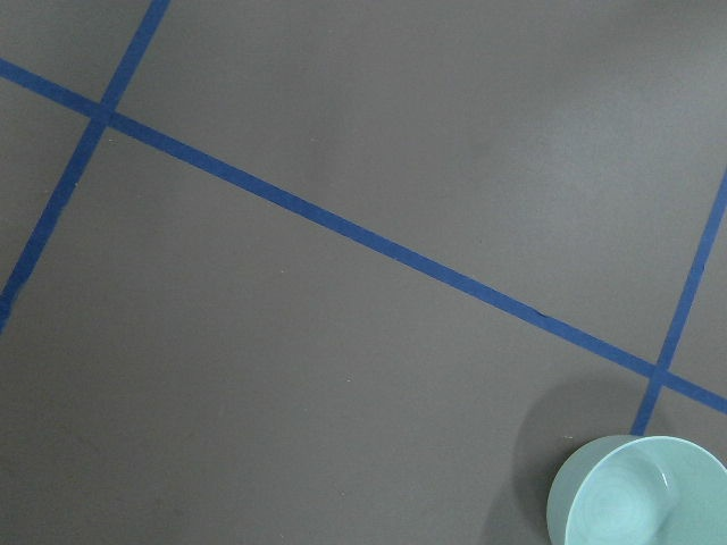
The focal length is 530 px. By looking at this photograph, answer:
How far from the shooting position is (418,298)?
34.2 centimetres

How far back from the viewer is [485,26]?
1.159ft

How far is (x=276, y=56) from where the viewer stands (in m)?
0.335

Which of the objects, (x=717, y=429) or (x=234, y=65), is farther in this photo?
(x=717, y=429)

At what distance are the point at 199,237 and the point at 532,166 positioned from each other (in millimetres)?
222

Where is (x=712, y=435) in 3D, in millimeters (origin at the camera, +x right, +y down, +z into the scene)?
(243, 112, 365)

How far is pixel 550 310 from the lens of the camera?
35.3cm

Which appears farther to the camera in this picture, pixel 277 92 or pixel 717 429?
pixel 717 429

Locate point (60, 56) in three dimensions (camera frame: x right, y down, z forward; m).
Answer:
(-0.183, -0.133, 0.318)

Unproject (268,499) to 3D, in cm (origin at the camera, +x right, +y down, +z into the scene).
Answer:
(-5.9, 13.9, 32.6)

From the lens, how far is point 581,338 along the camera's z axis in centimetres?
35.5

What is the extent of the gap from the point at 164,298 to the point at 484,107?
0.240 m

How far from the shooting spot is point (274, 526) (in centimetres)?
32.6

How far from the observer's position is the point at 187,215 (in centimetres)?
32.5

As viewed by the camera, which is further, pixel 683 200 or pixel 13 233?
pixel 683 200

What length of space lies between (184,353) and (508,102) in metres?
0.265

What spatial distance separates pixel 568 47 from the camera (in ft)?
1.183

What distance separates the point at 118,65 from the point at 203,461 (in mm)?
248

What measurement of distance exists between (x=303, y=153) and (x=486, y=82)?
132 millimetres

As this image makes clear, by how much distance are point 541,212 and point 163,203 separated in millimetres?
244

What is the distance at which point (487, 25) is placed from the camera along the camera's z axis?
0.353m
